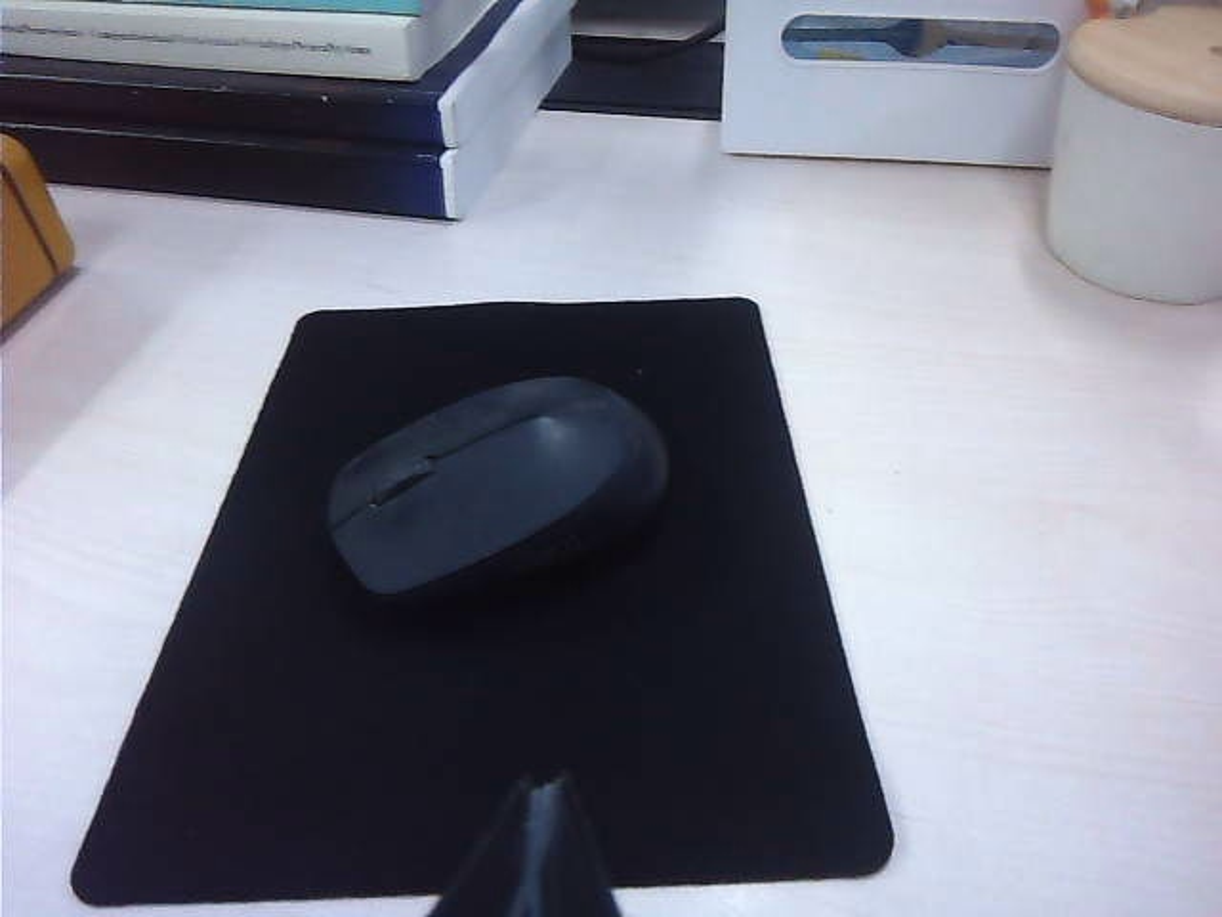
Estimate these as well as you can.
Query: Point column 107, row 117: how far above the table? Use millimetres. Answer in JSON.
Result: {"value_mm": 32}
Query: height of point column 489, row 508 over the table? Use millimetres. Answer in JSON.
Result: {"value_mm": 28}
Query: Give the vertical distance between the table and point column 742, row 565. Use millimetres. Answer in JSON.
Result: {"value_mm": 0}
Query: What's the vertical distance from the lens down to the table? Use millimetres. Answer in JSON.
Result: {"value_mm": 199}
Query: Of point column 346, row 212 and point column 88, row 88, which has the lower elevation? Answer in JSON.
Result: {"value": "point column 346, row 212"}
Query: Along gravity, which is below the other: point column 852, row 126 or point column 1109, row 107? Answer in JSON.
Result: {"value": "point column 852, row 126"}
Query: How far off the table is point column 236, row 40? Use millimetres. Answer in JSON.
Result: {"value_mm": 62}
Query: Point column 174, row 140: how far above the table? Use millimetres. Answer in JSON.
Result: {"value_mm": 26}
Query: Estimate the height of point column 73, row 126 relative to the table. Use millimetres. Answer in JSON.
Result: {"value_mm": 29}
